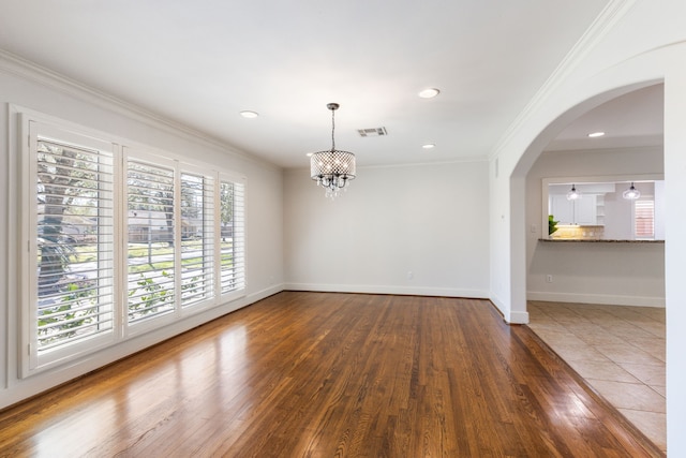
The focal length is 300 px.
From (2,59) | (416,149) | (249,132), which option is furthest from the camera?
(416,149)

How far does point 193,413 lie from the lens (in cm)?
219

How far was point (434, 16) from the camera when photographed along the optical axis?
1877mm

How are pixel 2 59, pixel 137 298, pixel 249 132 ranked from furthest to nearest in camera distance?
1. pixel 249 132
2. pixel 137 298
3. pixel 2 59

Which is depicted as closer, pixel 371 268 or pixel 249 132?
pixel 249 132

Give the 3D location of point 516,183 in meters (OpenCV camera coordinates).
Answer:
(2.37, -0.62, 4.14)

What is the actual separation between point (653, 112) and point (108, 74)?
5.58 meters

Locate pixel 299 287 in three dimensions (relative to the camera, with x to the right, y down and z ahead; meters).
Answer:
(-0.95, 1.29, 6.61)

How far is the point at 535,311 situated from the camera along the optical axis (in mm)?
4738

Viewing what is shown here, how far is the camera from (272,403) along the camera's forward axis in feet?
7.54

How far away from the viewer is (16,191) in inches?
91.7

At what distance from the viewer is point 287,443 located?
1.87 m

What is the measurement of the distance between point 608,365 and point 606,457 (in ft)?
5.03

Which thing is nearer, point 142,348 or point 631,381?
point 631,381

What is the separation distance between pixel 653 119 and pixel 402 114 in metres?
3.07

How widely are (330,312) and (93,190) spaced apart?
3397 mm

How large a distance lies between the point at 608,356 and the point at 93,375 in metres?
4.99

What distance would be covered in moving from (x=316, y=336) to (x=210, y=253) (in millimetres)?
1953

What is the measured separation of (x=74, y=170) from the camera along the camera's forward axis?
269 cm

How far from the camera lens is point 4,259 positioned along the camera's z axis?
226 centimetres

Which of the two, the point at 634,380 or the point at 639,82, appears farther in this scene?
the point at 634,380

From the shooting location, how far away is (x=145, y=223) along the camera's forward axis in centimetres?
337

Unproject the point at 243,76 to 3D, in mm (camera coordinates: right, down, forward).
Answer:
(-860, -1321, 2625)
